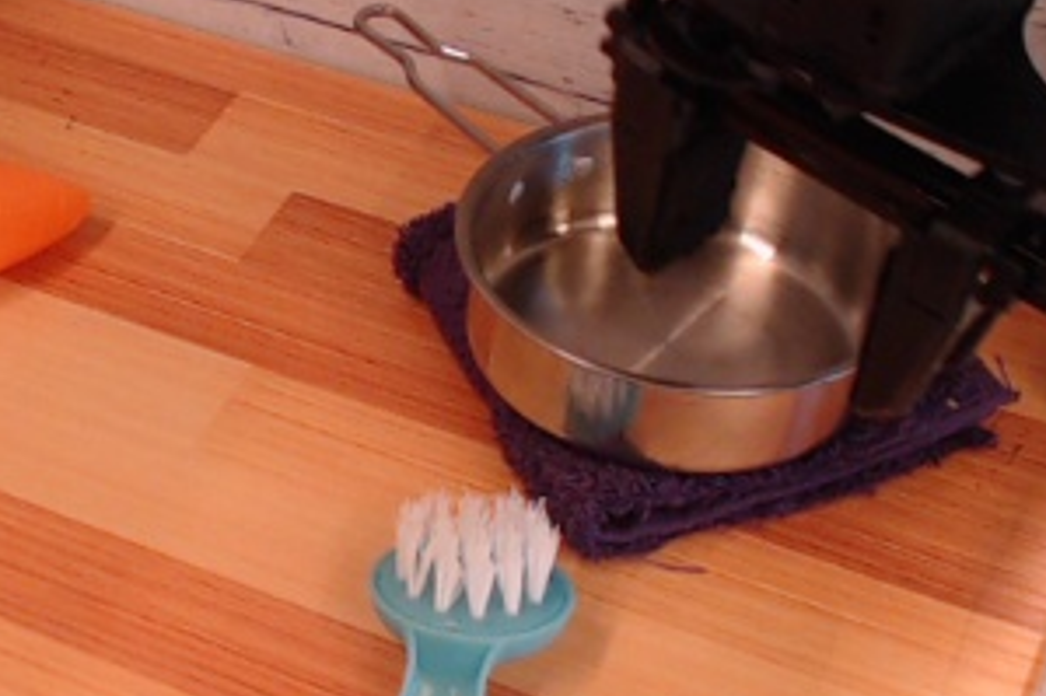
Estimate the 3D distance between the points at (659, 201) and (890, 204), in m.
0.049
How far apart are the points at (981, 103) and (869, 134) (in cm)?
2.6
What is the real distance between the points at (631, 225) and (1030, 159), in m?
0.090
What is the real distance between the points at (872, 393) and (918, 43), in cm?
7.1
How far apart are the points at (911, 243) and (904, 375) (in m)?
0.030
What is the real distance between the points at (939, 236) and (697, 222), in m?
0.075
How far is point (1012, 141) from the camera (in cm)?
35.4
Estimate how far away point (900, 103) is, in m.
0.361
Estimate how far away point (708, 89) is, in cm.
40.0
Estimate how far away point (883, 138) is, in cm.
38.2
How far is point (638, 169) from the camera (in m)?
0.412
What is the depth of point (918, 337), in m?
0.378
